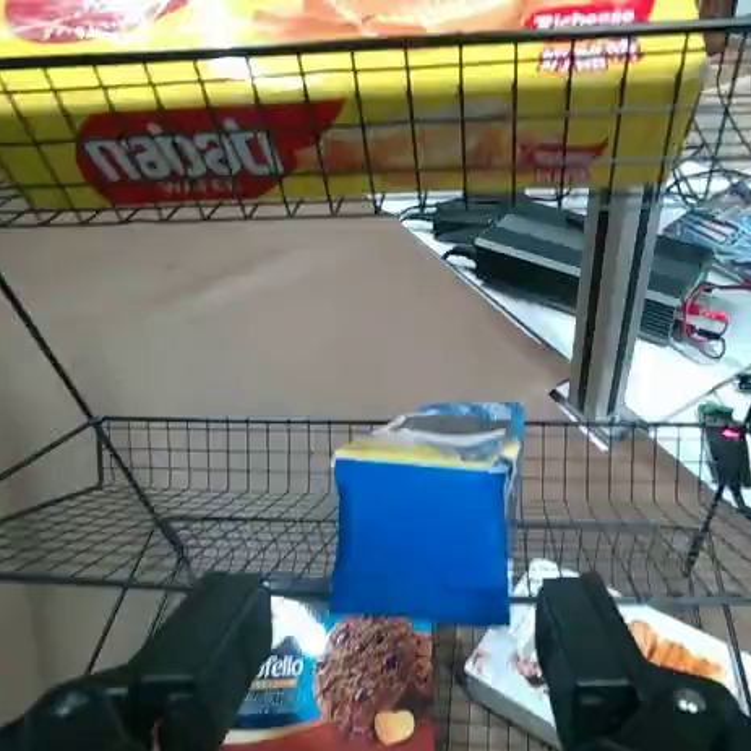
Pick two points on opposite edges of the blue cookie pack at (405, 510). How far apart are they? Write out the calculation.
Physical span ≈ 5.4 cm
Endpoints: (340, 509), (511, 514)
Span in pixels = sqrt((511 - 340)^2 + (514 - 509)^2) = 171 px
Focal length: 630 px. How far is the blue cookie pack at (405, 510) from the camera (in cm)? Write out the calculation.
Depth = focal length * physical span / span in pixels = 630 * 5.4 / 171 = 19.9 cm
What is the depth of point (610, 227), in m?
0.443
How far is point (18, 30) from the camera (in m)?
0.174
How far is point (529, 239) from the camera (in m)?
0.714
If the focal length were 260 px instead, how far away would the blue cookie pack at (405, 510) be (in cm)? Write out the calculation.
Depth = focal length * physical span / span in pixels = 260 * 5.4 / 171 = 8.2 cm
